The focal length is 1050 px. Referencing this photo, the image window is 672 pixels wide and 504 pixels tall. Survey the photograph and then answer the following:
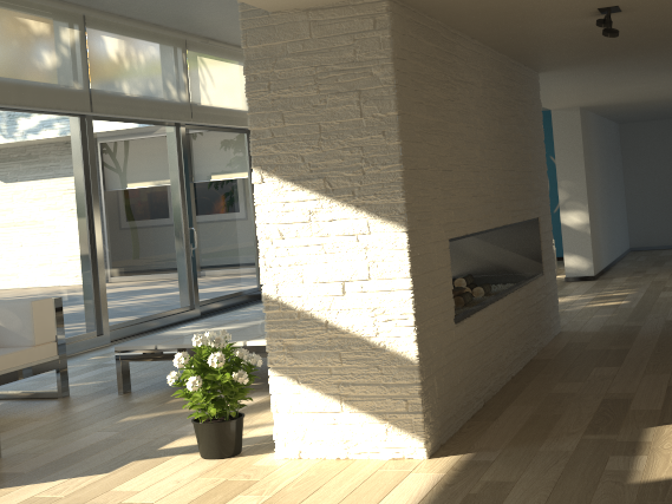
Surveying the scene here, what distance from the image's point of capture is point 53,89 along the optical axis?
884cm

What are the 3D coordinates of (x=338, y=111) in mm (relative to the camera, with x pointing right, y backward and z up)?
(10, -4452, 601)

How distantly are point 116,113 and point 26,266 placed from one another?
1.91m

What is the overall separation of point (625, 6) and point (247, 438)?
9.26 ft

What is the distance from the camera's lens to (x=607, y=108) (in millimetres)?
12179

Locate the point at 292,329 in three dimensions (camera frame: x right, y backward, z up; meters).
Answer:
(-0.19, -4.60, -0.34)

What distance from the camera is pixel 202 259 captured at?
11.7 metres

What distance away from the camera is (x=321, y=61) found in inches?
175

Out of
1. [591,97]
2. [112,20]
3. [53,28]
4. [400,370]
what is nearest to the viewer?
[400,370]

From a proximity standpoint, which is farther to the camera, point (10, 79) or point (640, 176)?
point (640, 176)

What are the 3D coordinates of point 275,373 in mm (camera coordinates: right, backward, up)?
(-263, -4638, -531)

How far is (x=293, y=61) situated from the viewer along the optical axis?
450 cm

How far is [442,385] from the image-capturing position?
4705 mm

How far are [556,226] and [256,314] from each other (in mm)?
5824

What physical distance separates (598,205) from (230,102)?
179 inches

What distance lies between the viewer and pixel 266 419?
555 cm

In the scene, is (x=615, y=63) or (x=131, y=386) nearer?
(x=131, y=386)

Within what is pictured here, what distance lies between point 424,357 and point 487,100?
209 centimetres

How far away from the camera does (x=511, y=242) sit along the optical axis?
7.47 metres

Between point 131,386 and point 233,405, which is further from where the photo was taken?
point 131,386

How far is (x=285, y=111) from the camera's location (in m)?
4.53

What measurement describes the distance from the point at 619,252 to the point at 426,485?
1105 centimetres

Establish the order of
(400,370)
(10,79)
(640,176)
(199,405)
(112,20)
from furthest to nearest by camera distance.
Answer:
1. (640,176)
2. (112,20)
3. (10,79)
4. (199,405)
5. (400,370)
